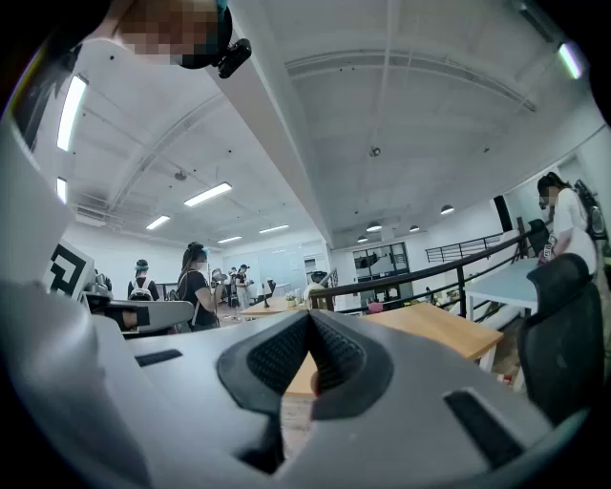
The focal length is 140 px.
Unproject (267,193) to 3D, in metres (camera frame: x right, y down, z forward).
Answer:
(-1.438, -1.611, 4.663)

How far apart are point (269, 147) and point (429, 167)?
5146mm

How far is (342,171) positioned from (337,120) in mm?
1556

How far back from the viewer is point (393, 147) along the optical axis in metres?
2.908

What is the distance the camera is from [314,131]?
97.40 inches

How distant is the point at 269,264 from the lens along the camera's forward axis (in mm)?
6344

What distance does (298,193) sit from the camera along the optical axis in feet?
6.013

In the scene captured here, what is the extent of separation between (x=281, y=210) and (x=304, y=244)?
5.995 feet

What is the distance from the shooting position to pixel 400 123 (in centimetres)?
222.9

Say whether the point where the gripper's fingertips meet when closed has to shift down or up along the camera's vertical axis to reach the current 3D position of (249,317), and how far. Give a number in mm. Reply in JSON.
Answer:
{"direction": "down", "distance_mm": 1028}

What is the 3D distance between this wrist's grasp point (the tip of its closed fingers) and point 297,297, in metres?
2.022

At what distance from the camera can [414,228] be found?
20.446ft

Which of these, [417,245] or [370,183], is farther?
[417,245]

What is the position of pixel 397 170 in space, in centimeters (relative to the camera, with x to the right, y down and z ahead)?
(268.1, -214.4, 374.1)

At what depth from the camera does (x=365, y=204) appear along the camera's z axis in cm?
565.6

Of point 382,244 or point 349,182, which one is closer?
point 349,182

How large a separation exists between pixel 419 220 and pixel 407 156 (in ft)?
14.346

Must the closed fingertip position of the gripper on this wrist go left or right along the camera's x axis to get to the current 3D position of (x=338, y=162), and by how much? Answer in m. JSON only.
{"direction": "right", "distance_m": 0.742}

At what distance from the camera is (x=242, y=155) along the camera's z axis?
2.880 m

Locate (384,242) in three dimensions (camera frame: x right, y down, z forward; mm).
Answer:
(3690, 79, 6662)

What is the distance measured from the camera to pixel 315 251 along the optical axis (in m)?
6.420

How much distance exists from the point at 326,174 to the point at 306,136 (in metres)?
1.387

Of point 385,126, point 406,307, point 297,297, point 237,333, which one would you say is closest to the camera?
point 237,333

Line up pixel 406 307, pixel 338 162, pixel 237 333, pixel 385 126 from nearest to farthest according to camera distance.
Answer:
pixel 237 333 < pixel 406 307 < pixel 385 126 < pixel 338 162

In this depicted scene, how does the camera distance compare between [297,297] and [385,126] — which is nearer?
[297,297]

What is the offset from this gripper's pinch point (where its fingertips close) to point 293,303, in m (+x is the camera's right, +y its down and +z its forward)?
(-0.220, 0.820, 1.787)

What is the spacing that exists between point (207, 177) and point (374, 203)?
19.500 feet
